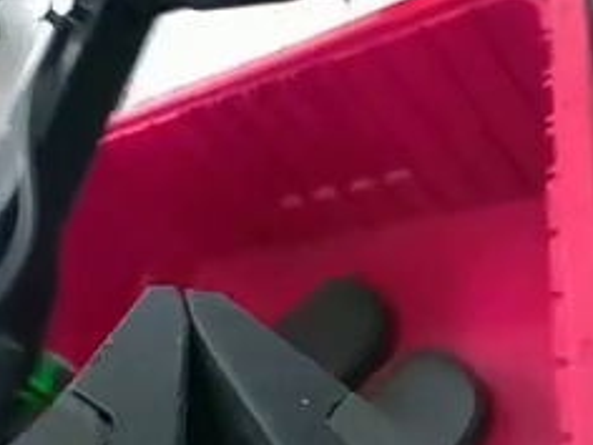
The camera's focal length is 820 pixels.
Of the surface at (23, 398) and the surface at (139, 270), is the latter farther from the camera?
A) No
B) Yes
B
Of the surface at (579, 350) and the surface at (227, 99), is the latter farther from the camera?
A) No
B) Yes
B
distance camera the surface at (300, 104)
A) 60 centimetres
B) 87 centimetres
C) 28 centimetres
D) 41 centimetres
A
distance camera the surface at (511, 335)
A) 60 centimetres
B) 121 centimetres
A
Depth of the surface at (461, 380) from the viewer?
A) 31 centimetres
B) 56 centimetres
B
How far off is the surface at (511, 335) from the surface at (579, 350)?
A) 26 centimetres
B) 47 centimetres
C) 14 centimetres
A
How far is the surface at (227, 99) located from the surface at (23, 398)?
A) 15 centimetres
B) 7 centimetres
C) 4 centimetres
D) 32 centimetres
D
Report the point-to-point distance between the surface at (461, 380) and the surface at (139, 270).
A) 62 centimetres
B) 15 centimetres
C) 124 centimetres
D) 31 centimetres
D
